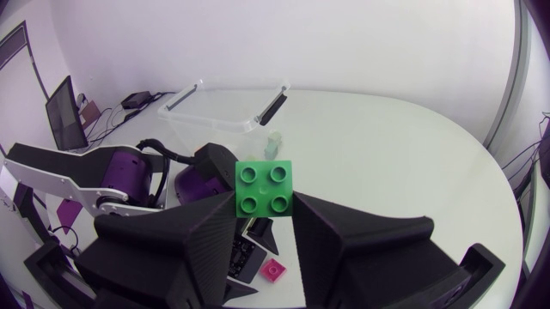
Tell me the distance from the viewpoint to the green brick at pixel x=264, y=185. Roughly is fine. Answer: Close to 11 cm.
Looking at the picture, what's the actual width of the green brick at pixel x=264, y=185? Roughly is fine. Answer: Just about 3 cm.
